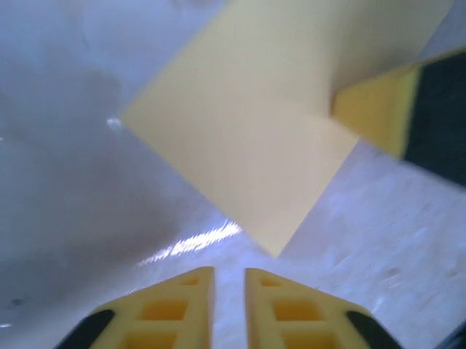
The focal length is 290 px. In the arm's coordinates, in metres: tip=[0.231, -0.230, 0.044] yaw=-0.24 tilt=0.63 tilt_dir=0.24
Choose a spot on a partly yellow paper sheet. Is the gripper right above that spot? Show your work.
Partly yellow paper sheet: pixel (235, 113)
Spot straight below the gripper: (194, 251)
Error right in the picture ~ 0.018 m
Error up in the picture ~ 0.055 m
Picture right, in the arm's axes = (cos(yaw), sin(yaw)) = (cos(-0.24), sin(-0.24)) = (0.971, -0.238)
Picture up, in the arm's axes = (-sin(yaw), cos(yaw)) = (0.238, 0.971)
Move = error right * picture right + error up * picture up = 0.018 * (0.971, -0.238) + 0.055 * (0.238, 0.971) = (0.031, 0.049) m
Target = tip + move = (0.231, -0.230) + (0.031, 0.049) = (0.262, -0.181) m
Length of the move = sqrt(0.031**2 + 0.049**2) = 0.058 m
Lined up (within 0.02 m)? 0.058 >= 0.02, so no
